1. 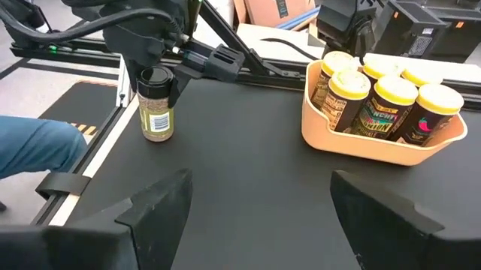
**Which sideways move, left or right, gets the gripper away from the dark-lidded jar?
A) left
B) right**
B

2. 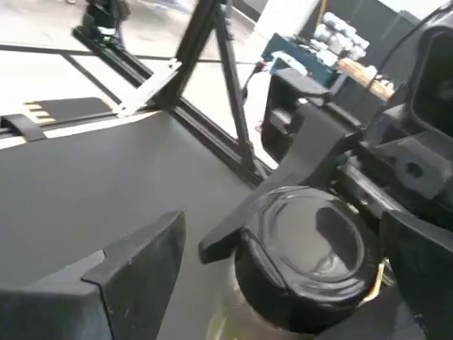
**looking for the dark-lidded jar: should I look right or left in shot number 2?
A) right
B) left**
A

